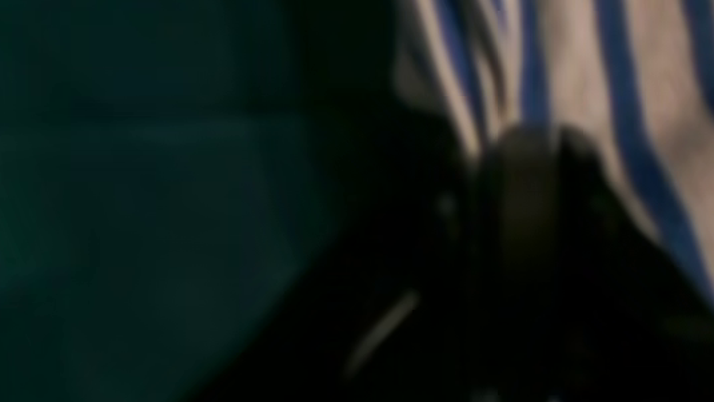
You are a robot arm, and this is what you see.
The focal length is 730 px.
the depth at the point at (527, 225)? No need to be exact. Don't use digits.
Nine centimetres
Distance of the point at (80, 289) from the lens? No need to be exact. Don't use digits.
Twelve centimetres
How far off is the point at (146, 95) from whoever took this picture? No need to be exact. Don't use digits.
Twelve centimetres
Say the depth of the point at (215, 311). No need to be exact. Don't use digits.
Thirteen centimetres
Where along the depth axis is the point at (122, 339), counting from the camera? No need to be exact. Don't use digits.
Thirteen centimetres
From this vantage point, how far off is the point at (156, 362)? No need to be exact. Don't use digits.
Thirteen centimetres
